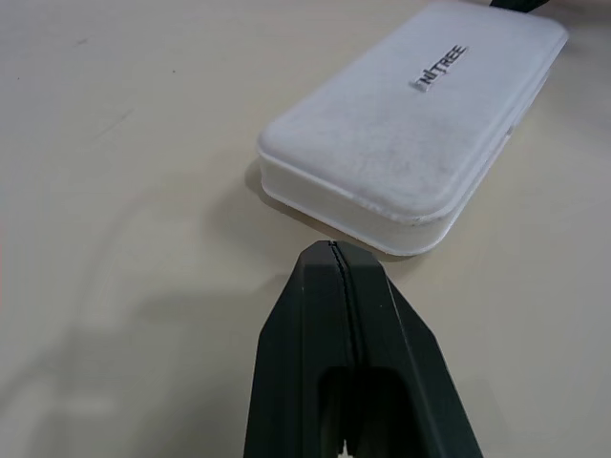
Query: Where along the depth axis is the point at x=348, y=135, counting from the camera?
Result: Estimated at 14.1 cm.
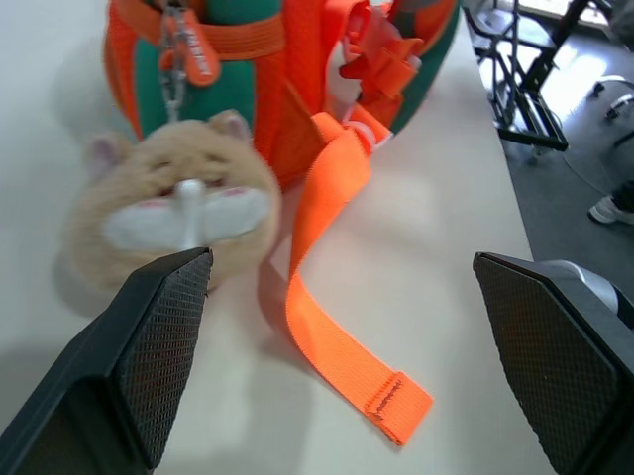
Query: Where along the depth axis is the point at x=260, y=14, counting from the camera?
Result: Estimated at 16.5 cm.
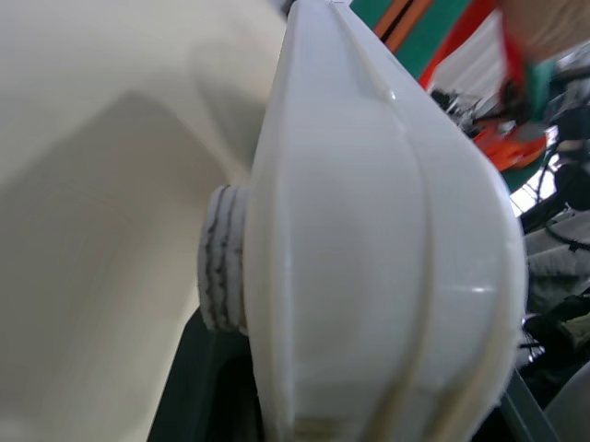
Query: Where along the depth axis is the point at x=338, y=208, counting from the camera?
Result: Estimated at 5.9 cm.
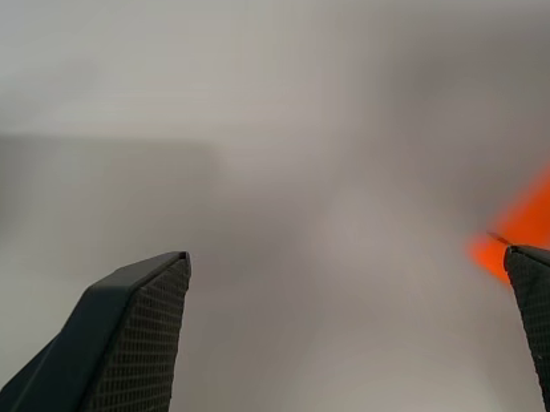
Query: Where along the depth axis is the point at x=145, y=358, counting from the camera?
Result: Estimated at 7.6 cm.
